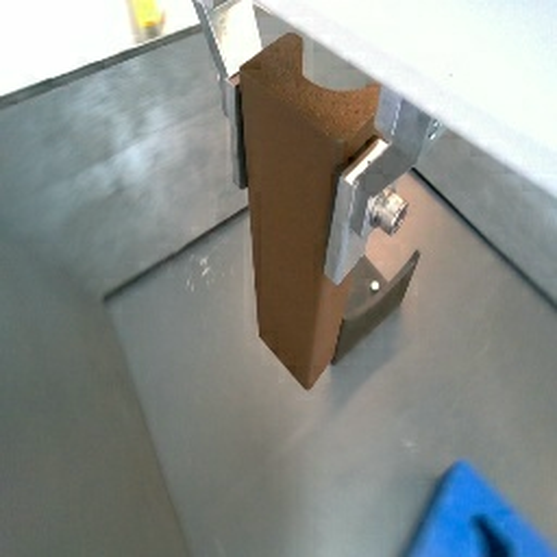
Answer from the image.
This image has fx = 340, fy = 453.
What is the depth value of point <172, 431> (centimetres)?
=> 37.0 centimetres
Find the depth of point <277, 212>. Measure in centimetres.
=> 15.9 centimetres
Determine whether point <460, 240> is located at a distance greater than 30 centimetres from the camera.
=> yes
Is point <164, 388> more distant from the camera than 50 centimetres?
=> no
Find out if point <279, 403> is farther than 24 centimetres from the camera
=> yes
Between point <460, 240> and point <425, 164>, how far is it (centimetres)?
=> 11.9 centimetres
Between point <425, 164> and point <479, 270>, which is further from where the shot was taken?
=> point <425, 164>
